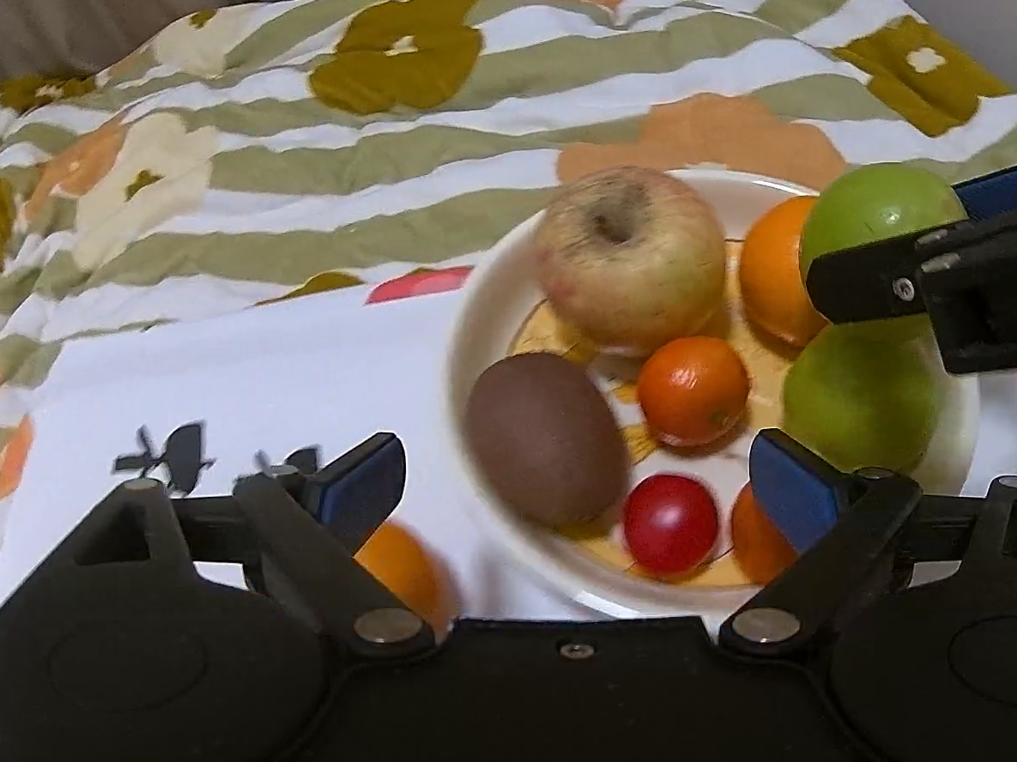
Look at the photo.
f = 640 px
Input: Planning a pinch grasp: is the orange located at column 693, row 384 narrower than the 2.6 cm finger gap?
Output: No
